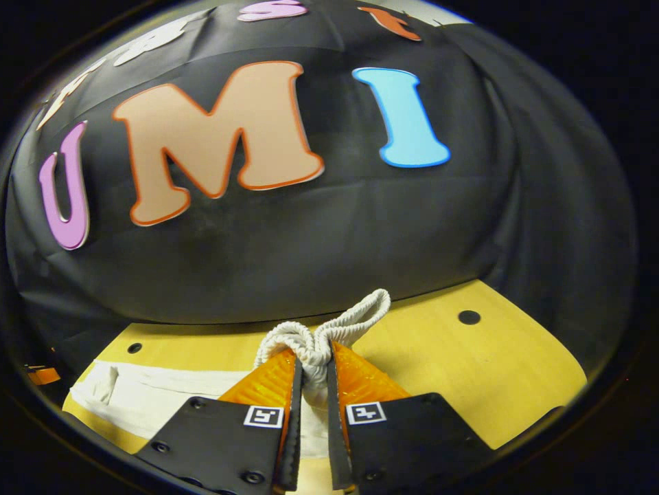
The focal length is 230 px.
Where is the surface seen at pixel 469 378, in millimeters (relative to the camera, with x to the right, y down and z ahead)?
(165, 165, 168)

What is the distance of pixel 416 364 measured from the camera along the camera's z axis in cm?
21.5

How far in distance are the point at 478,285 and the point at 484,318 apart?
111mm

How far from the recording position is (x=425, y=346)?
0.24m

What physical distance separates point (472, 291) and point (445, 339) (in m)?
0.16

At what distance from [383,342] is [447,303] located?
0.15 m

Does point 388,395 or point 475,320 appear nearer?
point 388,395

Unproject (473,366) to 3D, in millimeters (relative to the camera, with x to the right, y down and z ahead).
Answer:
(178, 159, 185)

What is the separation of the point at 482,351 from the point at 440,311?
113mm

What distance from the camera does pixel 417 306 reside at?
0.33 meters

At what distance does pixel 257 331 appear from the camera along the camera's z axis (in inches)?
12.19

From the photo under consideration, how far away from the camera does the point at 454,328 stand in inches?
10.38

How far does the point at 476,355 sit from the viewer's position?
0.659 feet

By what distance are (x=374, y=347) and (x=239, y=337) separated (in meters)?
0.20

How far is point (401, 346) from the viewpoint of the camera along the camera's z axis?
0.25m

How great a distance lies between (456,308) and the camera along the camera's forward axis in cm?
30.9

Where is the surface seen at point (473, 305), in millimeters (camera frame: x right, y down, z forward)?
(248, 108, 305)

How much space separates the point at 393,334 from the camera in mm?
278

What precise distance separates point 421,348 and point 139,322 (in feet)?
1.78

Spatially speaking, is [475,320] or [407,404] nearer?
[407,404]
